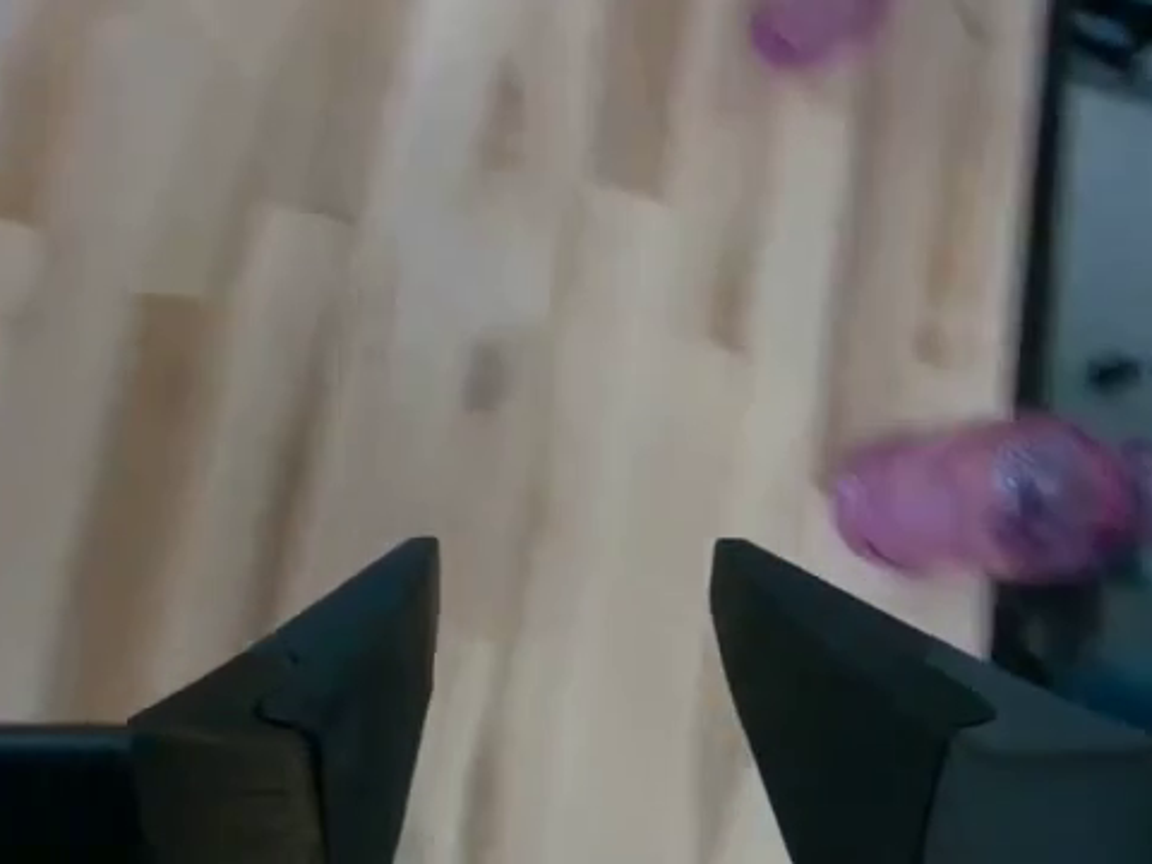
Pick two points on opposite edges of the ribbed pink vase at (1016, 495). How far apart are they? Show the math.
Actual span ≈ 5.9 cm
Edges: (1016, 421), (1016, 579)
Apparent span = 579 − 421 = 158 px
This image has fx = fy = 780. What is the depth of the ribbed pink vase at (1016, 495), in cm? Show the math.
Distance from the camera = focal length × actual span / apparent span = 780 × 5.9 / 158 = 29.1 cm
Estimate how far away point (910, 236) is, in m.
0.381
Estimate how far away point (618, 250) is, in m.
0.358
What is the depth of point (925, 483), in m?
0.302
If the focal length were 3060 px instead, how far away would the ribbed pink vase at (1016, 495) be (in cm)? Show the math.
Distance from the camera = focal length × actual span / apparent span = 3060 × 5.9 / 158 = 114.3 cm
